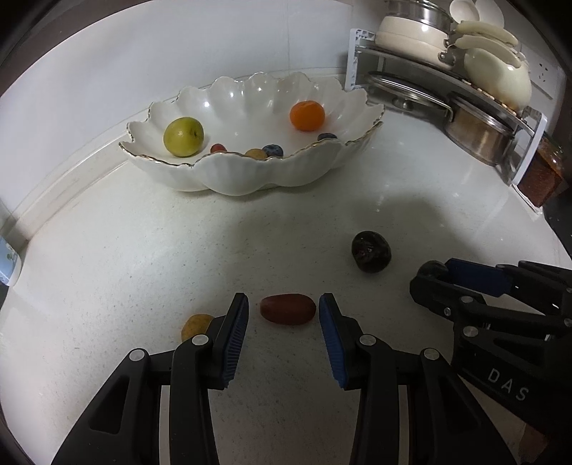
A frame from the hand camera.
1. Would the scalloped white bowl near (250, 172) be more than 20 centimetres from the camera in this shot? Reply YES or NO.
NO
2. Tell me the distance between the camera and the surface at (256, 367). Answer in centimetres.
11.3 centimetres
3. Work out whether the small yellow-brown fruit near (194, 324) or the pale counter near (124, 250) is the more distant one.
The pale counter
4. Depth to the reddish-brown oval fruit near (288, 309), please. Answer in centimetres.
12.1 centimetres
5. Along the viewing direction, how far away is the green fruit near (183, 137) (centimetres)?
20.2 centimetres
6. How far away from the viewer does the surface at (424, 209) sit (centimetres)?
18.5 centimetres
